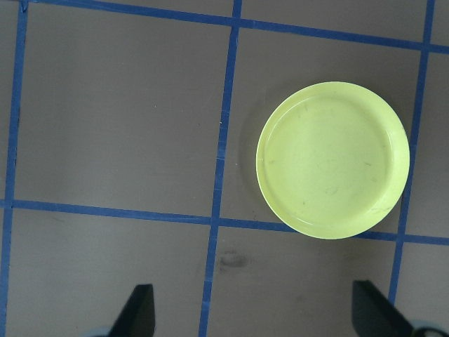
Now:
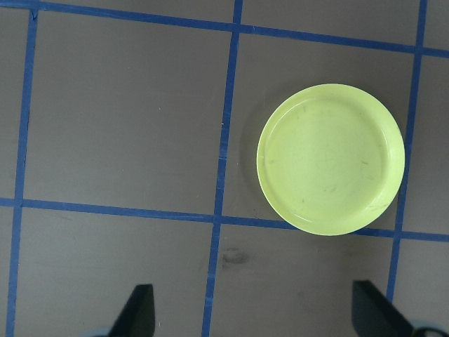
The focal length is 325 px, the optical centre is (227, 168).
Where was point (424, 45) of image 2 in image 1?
[431, 42]
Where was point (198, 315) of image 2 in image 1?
[195, 319]
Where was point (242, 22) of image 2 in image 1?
[242, 16]
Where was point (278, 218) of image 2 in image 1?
[277, 221]
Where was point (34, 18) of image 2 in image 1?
[24, 11]
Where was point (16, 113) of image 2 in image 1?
[6, 110]
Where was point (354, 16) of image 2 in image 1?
[359, 11]
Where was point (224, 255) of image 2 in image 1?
[222, 259]
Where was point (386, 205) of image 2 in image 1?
[389, 208]
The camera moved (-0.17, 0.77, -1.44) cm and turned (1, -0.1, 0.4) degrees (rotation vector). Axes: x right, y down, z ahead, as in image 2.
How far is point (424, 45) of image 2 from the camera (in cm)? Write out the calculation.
Same point in image 1: (431, 42)
Lens distortion: small
With the camera's turn undone = (431, 42) rotated by (-1, 0.1, -0.4) degrees = (430, 47)
Parallax in x = 430 - 424 = 6 px, too small to triangulate
Depth ≈ 40.9 cm
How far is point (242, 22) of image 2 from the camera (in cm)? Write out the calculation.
Same point in image 1: (242, 16)
Lens distortion: small
With the camera's turn undone = (242, 16) rotated by (-1, 0.1, -0.4) degrees = (241, 23)
Parallax in x = 241 - 242 = -1 px, too small to triangulate
Depth ≈ 39.5 cm
